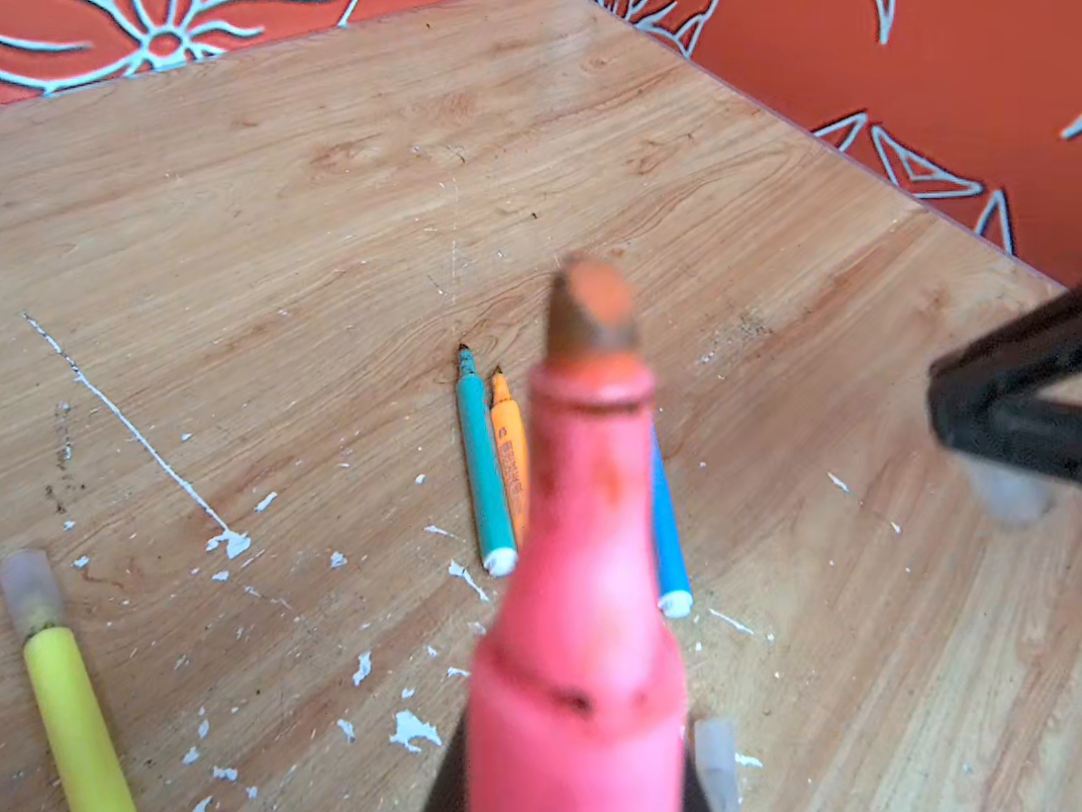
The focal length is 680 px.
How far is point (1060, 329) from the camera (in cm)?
16.1
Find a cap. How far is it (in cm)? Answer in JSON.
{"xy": [32, 589], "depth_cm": 25.8}
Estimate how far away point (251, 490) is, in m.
0.309
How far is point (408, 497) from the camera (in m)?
0.319
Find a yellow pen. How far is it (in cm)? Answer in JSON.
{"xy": [78, 747], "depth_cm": 22.8}
